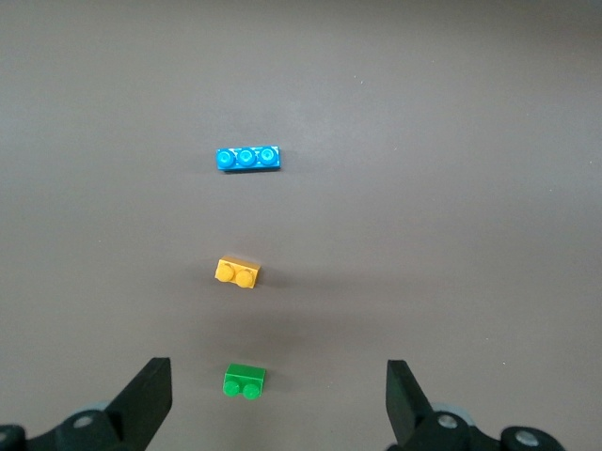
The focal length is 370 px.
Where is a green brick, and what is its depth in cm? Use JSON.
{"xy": [244, 381], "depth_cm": 58.5}
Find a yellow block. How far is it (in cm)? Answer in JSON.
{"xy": [238, 272], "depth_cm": 56.1}
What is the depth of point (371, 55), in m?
0.57
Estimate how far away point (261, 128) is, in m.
0.58
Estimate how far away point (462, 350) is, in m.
0.63
